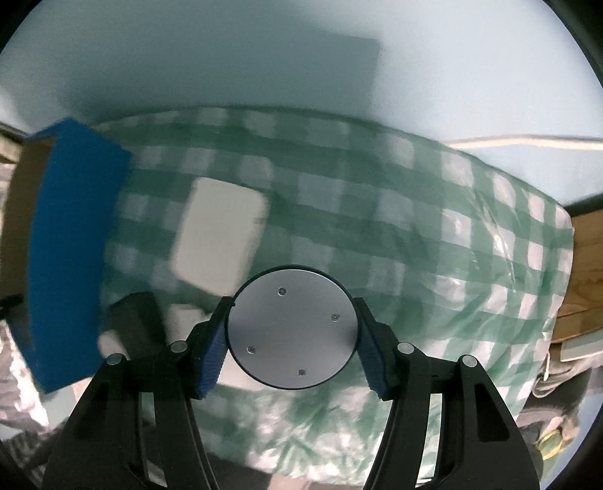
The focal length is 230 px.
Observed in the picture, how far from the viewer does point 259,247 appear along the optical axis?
0.616 feet

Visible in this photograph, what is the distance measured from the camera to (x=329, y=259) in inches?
7.13

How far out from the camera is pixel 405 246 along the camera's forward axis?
175mm

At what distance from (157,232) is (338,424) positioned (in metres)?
0.250

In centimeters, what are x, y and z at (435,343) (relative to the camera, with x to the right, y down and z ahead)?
(12.5, 8.4, 16.4)

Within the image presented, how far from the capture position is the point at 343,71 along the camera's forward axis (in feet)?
0.429

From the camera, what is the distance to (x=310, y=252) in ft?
0.600

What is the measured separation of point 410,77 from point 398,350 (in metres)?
0.166

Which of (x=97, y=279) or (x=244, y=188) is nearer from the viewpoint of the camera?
(x=244, y=188)

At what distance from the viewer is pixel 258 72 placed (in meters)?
0.147

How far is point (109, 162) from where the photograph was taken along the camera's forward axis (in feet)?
0.638

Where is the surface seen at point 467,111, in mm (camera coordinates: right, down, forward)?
(135, -104, 118)

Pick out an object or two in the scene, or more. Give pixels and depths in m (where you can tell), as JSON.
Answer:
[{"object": "green-and-white checked plastic cloth", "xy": [433, 241], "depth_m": 0.172}, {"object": "brown cardboard box", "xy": [72, 249]}, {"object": "blurred white rounded block", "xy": [219, 241], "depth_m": 0.168}]

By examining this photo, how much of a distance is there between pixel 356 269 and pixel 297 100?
0.508ft

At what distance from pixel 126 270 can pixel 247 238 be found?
0.149 meters

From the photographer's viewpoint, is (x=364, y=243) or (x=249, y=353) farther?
(x=364, y=243)

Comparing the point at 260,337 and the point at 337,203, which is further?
the point at 337,203

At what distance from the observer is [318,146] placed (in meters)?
0.188
